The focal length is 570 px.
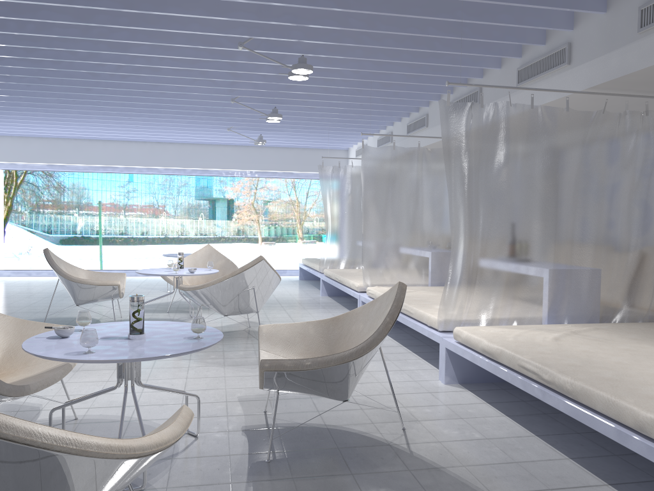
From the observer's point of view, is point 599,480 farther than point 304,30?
No

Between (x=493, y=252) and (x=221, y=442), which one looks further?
(x=493, y=252)

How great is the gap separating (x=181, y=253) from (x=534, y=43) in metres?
3.76

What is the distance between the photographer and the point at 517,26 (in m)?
4.01

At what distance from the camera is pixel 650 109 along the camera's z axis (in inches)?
179

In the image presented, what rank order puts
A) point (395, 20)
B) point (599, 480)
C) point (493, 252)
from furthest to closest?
point (395, 20), point (493, 252), point (599, 480)

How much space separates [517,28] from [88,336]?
3.80 metres

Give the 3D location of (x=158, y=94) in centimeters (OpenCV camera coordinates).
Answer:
(-195, -174, 653)

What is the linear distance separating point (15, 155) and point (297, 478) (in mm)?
9504

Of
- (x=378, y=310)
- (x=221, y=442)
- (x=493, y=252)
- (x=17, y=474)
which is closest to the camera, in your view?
(x=17, y=474)

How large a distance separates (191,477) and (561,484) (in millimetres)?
1509

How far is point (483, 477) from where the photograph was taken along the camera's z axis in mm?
2358

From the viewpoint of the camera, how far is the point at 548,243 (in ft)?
12.6

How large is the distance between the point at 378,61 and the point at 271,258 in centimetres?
776

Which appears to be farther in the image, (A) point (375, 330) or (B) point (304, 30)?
(B) point (304, 30)

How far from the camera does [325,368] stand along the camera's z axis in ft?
7.83

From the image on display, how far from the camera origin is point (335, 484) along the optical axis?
227cm

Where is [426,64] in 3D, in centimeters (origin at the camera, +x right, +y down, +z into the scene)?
(93, -169, 532)

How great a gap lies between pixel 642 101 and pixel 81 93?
5595mm

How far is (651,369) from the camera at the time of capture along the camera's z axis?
101 inches

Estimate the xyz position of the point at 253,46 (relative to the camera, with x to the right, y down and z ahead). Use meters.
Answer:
(-0.61, -1.64, 4.66)

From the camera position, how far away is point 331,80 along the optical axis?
586cm

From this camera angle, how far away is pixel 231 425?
9.56 ft
